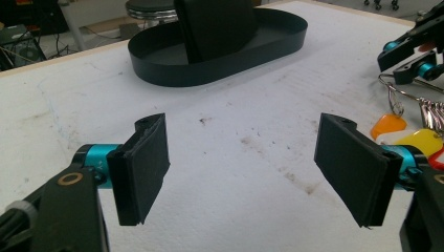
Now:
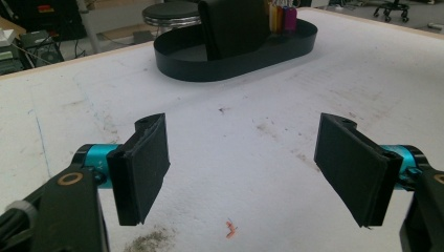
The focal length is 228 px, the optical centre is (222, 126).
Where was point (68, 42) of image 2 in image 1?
[49, 37]
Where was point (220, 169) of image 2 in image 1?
[198, 195]
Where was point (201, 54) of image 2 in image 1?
[181, 55]
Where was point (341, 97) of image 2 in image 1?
[333, 101]
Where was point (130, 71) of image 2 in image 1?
[103, 76]
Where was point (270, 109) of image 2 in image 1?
[256, 118]
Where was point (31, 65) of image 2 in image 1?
[11, 63]
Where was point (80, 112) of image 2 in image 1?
[42, 128]
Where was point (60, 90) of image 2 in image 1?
[21, 101]
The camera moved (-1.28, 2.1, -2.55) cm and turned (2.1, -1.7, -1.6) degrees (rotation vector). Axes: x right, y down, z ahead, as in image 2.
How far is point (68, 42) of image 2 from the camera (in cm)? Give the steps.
Same point in image 1: (49, 37)
Lens distortion: small
Without the rotation = (49, 37) rotated by (-2.1, 1.7, 1.6) degrees = (64, 44)
Disparity in x = 64 - 68 = -4 px, too small to triangulate
Depth ~ 215.4 cm
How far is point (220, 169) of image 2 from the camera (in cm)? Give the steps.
Same point in image 1: (198, 195)
Lens distortion: small
Without the rotation = (198, 195) rotated by (-2.1, 1.7, 1.6) degrees = (203, 203)
Disparity in y = 203 - 169 = 34 px
Pixels from centre = 203 - 126 = 77 px
Depth = (focal length * move down - pixels from centre * move ahead) / disparity = (228 * 2.1 - 77 * (-2.55)) / 34 = (478.8 - (-196.35)) / 34 = 675.15 / 34 = 19.9 cm
